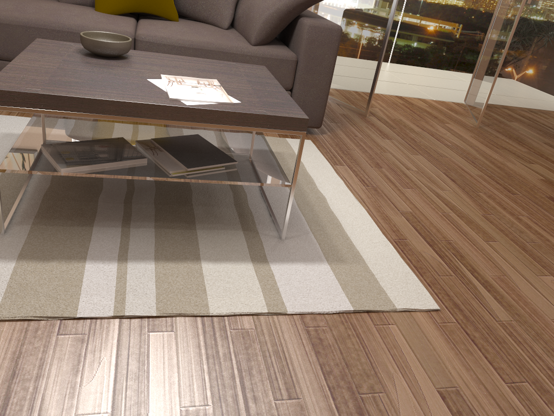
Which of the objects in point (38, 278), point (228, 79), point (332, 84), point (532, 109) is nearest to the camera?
point (38, 278)

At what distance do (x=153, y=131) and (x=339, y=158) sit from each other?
1.31 metres

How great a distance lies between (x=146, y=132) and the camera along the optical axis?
7.29 ft

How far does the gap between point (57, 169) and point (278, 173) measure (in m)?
0.87

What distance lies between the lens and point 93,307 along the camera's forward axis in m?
1.53

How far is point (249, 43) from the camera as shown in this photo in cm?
311

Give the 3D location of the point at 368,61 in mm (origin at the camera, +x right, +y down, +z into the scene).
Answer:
(768, -1225, 4018)

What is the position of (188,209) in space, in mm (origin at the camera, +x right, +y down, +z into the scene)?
(-407, 6, 2192)

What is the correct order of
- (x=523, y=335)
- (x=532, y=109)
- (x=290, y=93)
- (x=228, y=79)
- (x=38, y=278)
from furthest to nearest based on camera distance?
(x=532, y=109) → (x=290, y=93) → (x=228, y=79) → (x=523, y=335) → (x=38, y=278)

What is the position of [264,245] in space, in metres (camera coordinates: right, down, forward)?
(-0.05, 0.16, 2.02)

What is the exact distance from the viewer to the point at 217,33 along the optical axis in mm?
3150

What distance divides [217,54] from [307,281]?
1758 millimetres

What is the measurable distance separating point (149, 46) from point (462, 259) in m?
2.13

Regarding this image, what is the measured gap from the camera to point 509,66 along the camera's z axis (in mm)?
5187

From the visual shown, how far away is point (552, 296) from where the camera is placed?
2.06 metres

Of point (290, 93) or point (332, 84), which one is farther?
point (332, 84)

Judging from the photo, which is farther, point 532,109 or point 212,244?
point 532,109

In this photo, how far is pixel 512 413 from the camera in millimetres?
1438

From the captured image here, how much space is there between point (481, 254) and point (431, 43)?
22.8ft

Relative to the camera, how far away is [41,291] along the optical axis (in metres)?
1.56

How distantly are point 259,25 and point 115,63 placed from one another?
1235 mm

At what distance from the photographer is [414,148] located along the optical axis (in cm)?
358

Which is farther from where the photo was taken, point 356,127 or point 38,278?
point 356,127
